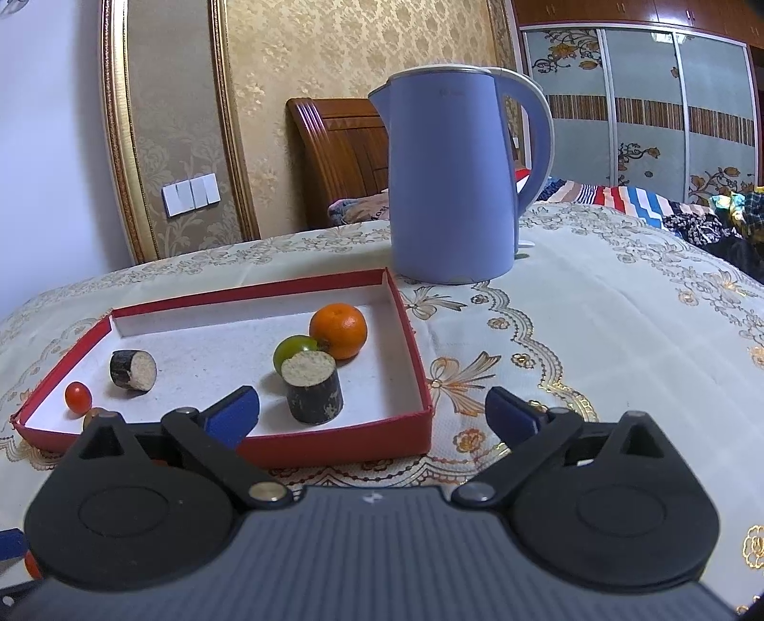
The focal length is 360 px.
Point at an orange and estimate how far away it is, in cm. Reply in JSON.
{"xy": [338, 326], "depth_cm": 25.3}
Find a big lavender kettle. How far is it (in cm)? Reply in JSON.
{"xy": [457, 206], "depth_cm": 34.8}
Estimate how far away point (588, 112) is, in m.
2.564
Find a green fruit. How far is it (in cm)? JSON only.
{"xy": [295, 343], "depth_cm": 23.7}
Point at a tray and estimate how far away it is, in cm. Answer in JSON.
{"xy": [210, 343], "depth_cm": 31.0}
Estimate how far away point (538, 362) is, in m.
0.236
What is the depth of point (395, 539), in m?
0.046
